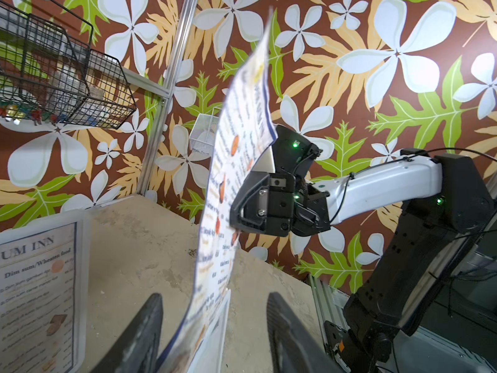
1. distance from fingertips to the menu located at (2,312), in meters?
~0.231 meters.
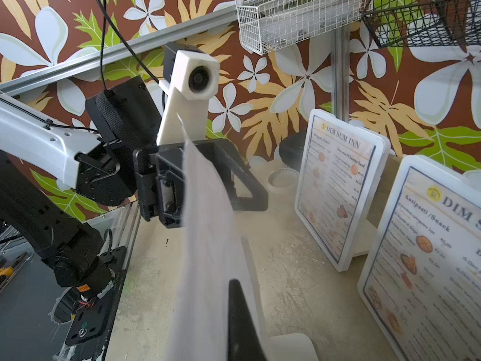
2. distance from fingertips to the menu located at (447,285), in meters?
~0.227 meters.
